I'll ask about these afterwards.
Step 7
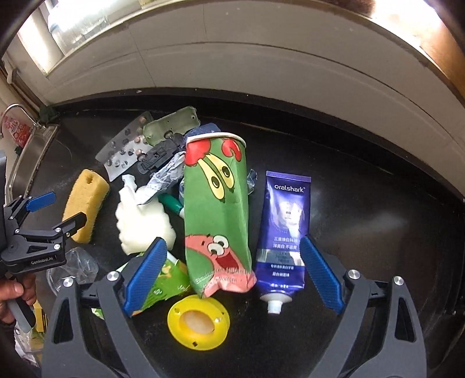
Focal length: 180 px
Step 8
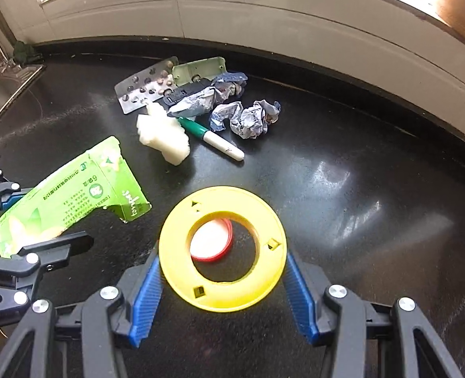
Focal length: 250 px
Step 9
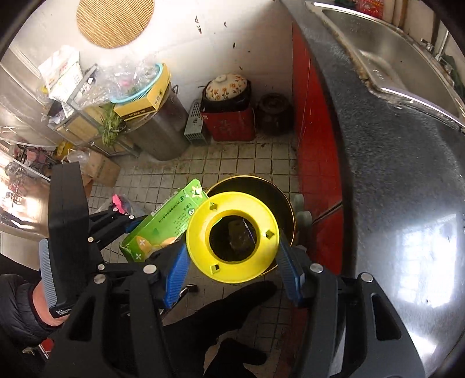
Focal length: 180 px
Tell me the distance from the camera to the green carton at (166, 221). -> 182 millimeters
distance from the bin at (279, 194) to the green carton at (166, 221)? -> 290 millimeters
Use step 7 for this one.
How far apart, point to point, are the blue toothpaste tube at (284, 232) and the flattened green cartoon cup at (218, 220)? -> 73 millimeters
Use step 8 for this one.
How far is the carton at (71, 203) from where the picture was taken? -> 133 millimeters
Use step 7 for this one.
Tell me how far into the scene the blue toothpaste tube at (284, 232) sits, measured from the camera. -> 169 millimeters
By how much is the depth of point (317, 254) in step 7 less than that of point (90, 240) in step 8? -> 58 millimeters
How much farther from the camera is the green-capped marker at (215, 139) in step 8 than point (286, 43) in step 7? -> 152 millimeters
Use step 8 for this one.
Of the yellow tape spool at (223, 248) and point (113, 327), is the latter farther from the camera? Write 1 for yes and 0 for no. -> 0
